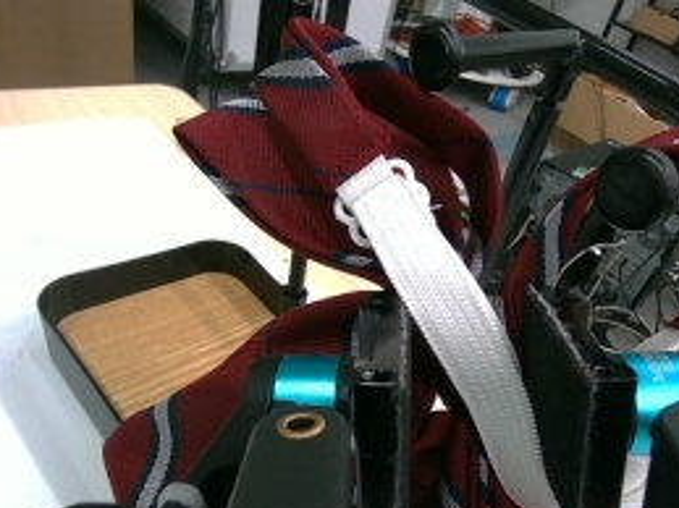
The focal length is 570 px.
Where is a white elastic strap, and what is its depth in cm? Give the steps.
Pixel: (433, 281)
Opposite edges: (437, 355), (499, 320)
Size in pixels = √((499 − 437)² + (355 − 320)²) = 71 px
Physical size ≈ 1.2 cm
Distance from the camera = focal length × physical size / size in pixels = 570 × 1.2 / 71 = 9.6 cm
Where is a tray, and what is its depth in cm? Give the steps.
Pixel: (148, 318)
Opposite edges: (59, 371), (248, 252)
Size in pixels = √((248 − 59)² + (371 − 252)²) = 223 px
Physical size ≈ 10.5 cm
Distance from the camera = focal length × physical size / size in pixels = 570 × 10.5 / 223 = 26.8 cm
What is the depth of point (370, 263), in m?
0.103
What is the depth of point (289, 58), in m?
0.097
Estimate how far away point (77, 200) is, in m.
0.341
